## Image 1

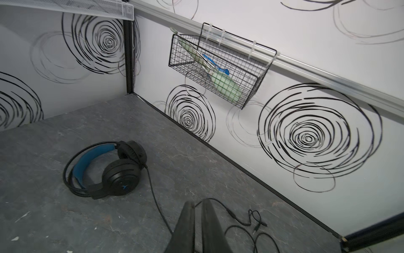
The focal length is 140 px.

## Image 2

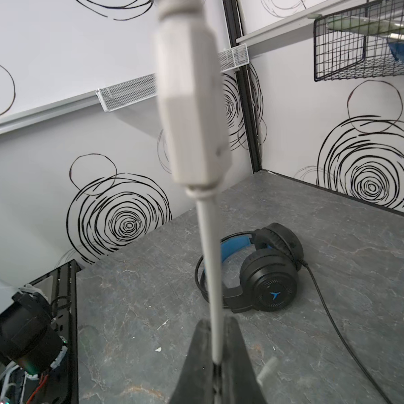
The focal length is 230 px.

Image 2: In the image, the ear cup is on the right.
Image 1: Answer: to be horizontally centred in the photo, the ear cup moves right.
